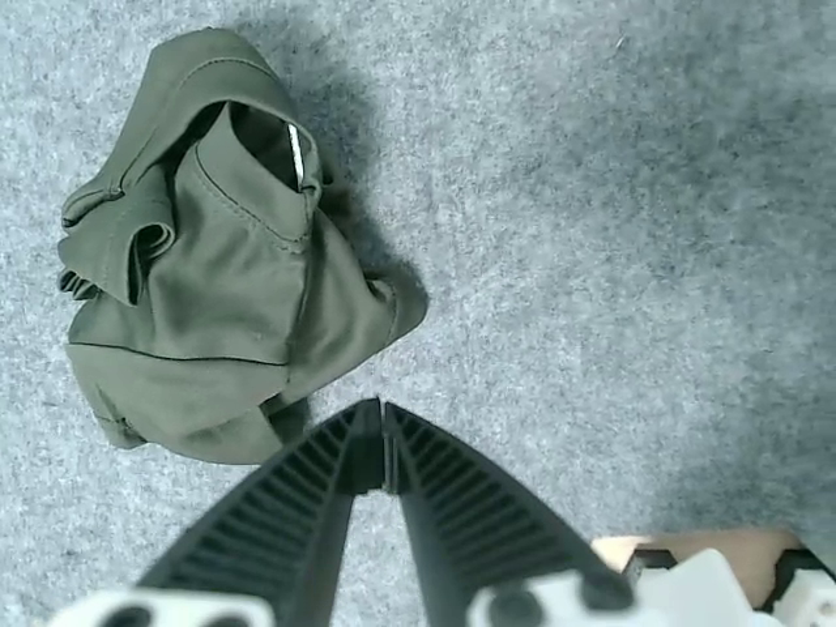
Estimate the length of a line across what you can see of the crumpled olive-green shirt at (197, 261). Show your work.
Physical size ~ 14.2 cm
Edge pixels: (66, 353), (333, 168)
Apparent size = sqrt((333 - 66)**2 + (353 - 168)**2) = 325 px
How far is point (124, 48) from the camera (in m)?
0.275
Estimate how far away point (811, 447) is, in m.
0.222
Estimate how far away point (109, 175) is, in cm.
24.4
